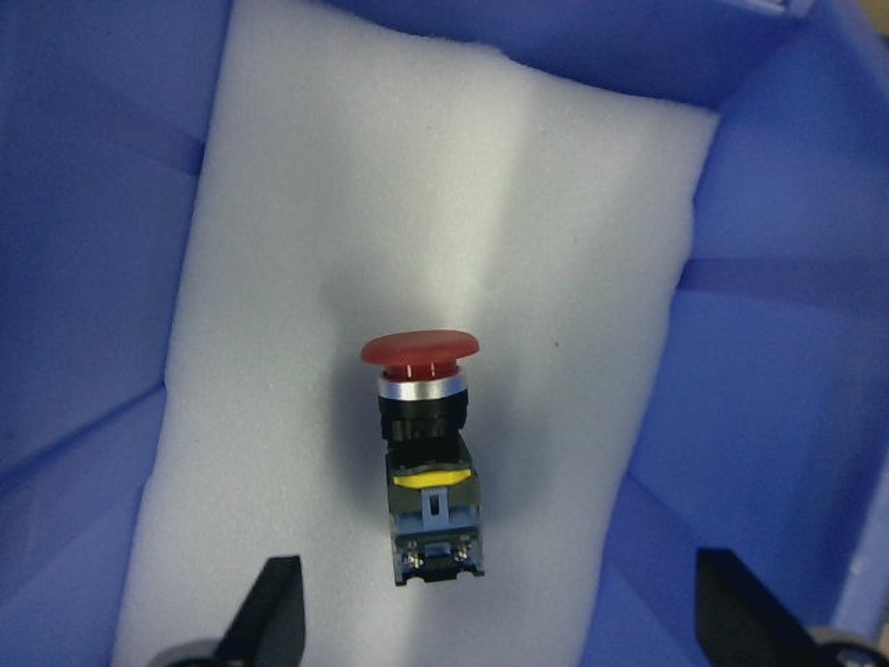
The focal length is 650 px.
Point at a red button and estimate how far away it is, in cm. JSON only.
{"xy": [411, 355], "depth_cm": 20.7}
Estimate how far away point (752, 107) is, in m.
0.22
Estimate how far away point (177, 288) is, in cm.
22.5
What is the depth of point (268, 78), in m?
0.23
